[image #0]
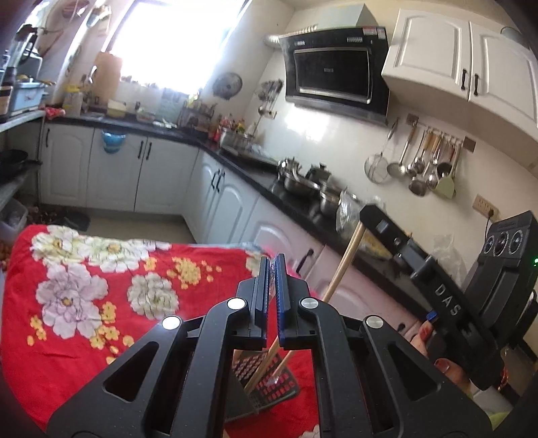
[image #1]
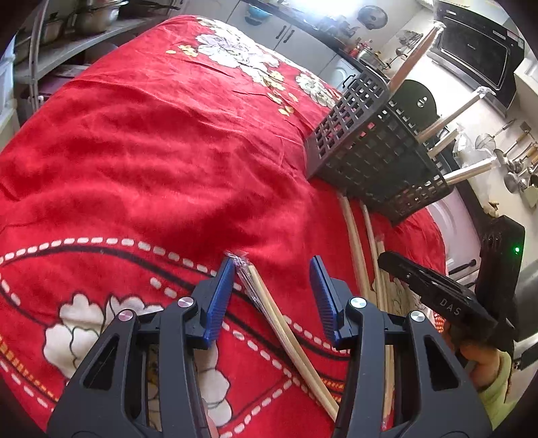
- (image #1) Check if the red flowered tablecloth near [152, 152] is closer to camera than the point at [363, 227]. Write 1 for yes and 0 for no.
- 1
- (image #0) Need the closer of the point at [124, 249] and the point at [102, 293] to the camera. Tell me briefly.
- The point at [102, 293] is nearer.
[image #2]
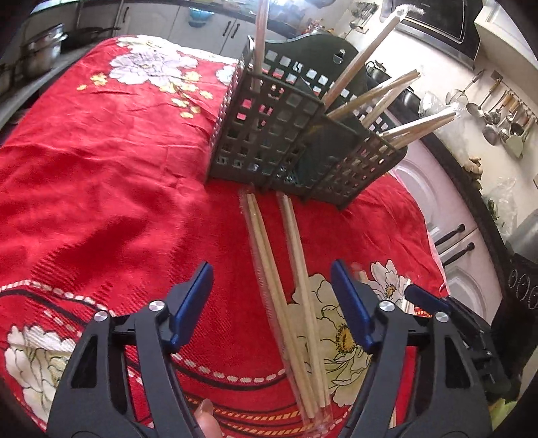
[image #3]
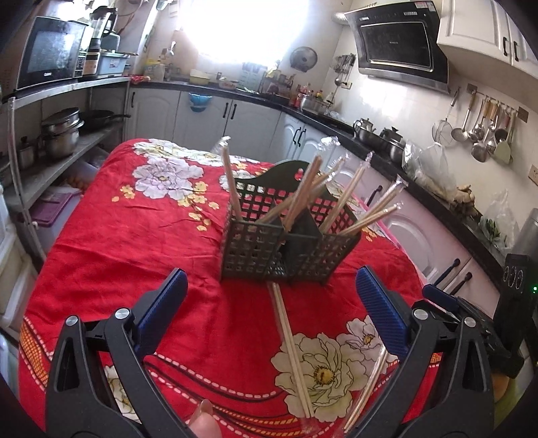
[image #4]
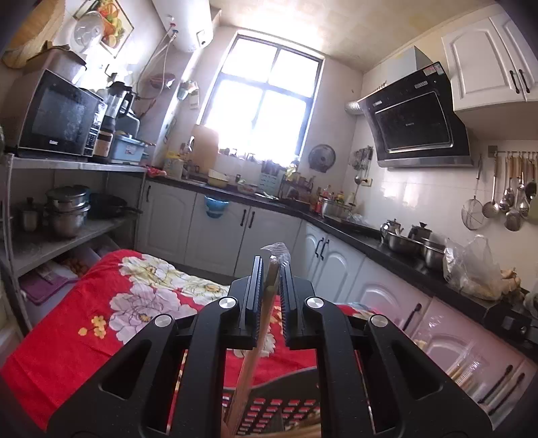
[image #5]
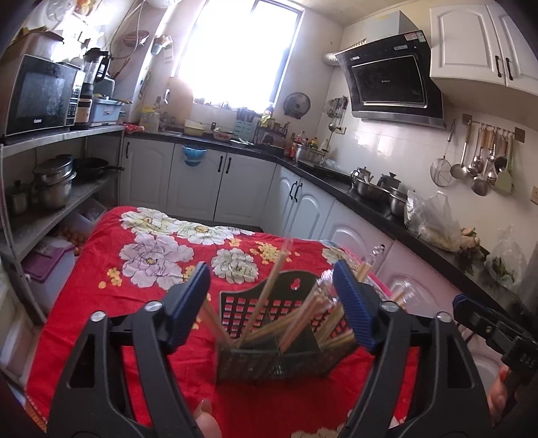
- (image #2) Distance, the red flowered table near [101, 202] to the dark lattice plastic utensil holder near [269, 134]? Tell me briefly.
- That's roughly 5.4 inches.
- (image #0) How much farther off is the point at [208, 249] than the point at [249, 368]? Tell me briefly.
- Something like 13.1 inches.
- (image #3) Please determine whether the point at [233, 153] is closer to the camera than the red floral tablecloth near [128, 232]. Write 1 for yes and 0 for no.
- 0
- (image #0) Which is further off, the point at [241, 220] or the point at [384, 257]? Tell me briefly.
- the point at [241, 220]
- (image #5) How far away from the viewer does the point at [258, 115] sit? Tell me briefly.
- 77.0 inches from the camera.
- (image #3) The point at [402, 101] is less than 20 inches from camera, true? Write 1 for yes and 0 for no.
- 0
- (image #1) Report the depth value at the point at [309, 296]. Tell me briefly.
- Somewhere near 5.1 inches.
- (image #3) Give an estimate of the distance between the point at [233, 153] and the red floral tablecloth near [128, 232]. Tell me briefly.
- The distance is about 59.2 inches.
